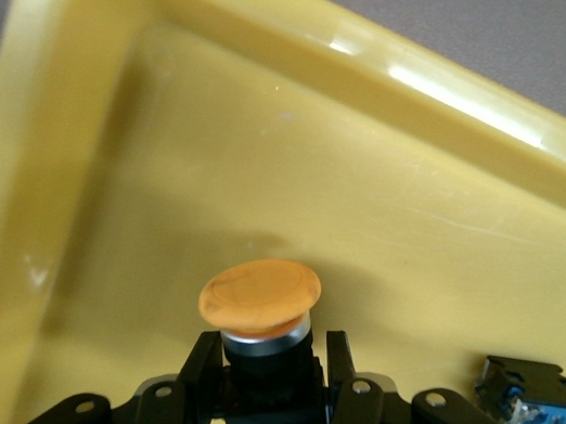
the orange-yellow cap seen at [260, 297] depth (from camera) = 5.1 inches
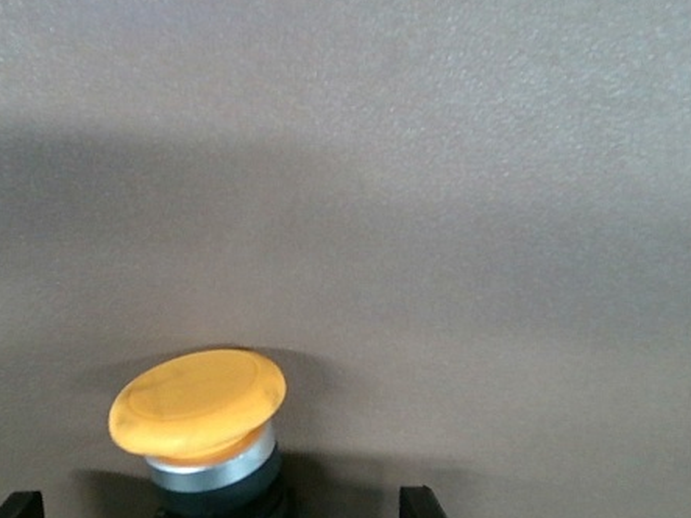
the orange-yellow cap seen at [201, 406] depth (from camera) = 5.0 inches
